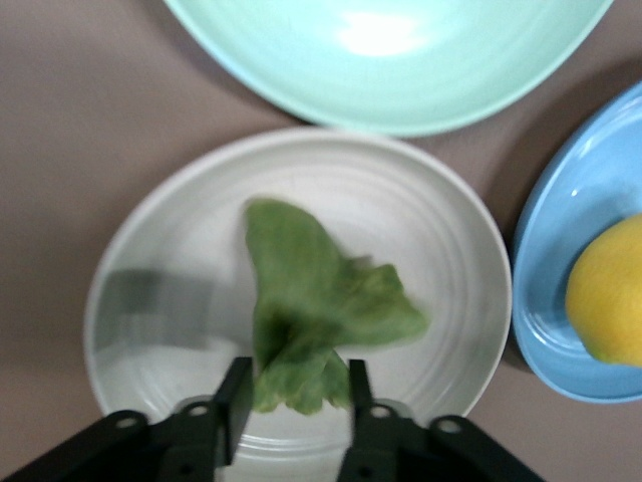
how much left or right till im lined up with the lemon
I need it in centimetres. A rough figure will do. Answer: right 15 centimetres
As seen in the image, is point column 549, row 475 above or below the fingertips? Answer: below
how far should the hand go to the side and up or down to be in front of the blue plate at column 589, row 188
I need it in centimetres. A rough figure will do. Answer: right 15 centimetres, then up 9 centimetres
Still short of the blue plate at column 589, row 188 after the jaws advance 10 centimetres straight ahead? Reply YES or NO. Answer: NO
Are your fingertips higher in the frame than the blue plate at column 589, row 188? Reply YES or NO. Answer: NO
